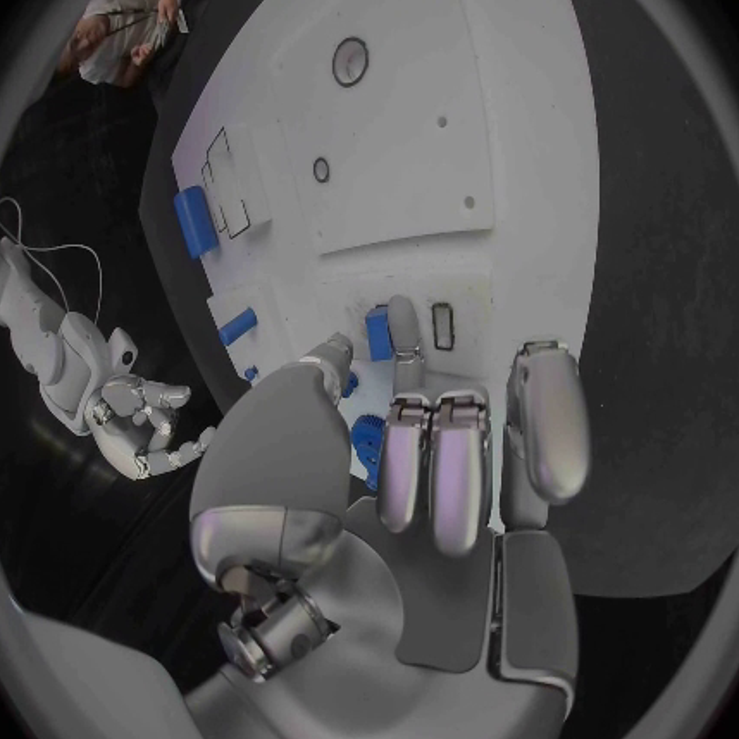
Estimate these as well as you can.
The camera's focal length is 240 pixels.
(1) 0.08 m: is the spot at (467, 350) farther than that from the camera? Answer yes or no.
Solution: yes
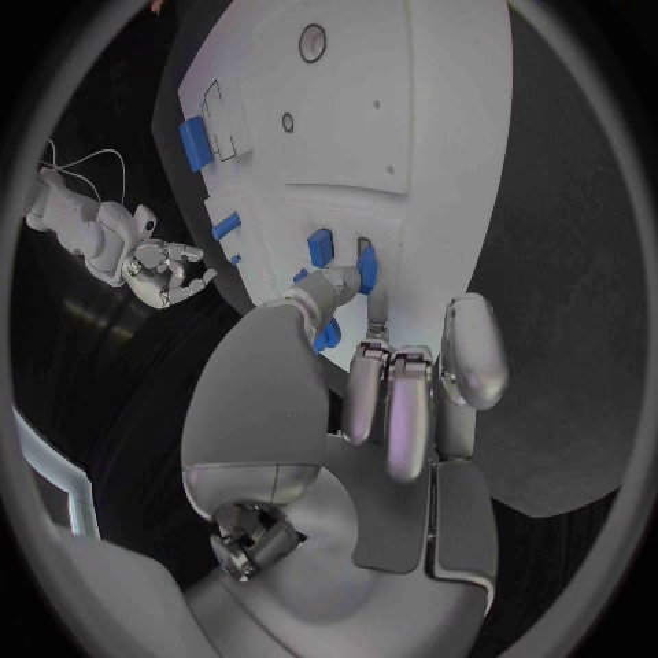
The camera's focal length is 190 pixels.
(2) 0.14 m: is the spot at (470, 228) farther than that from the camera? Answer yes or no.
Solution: no
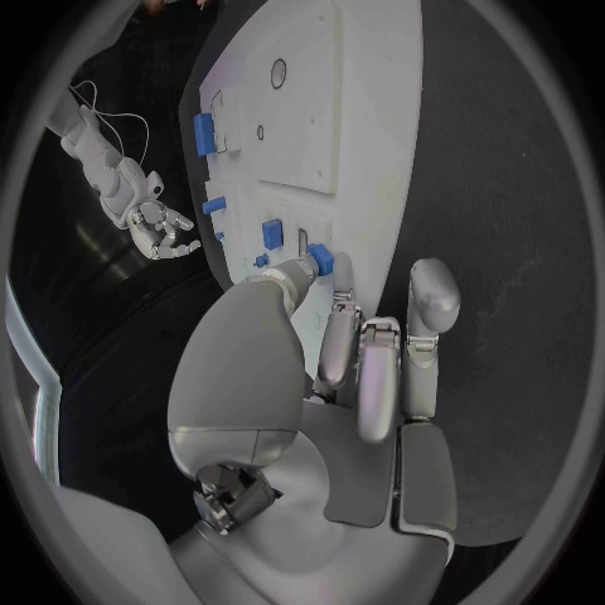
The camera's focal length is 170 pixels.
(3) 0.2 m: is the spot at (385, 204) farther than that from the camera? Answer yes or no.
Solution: no
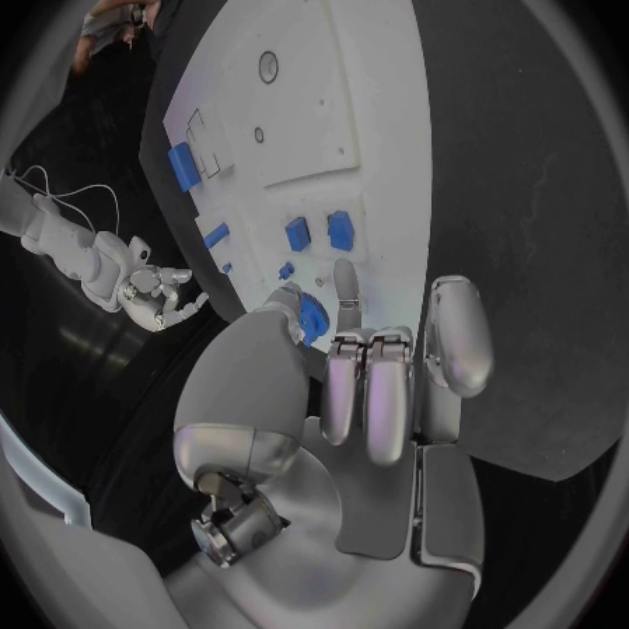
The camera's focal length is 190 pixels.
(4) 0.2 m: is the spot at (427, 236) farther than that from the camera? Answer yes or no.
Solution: no
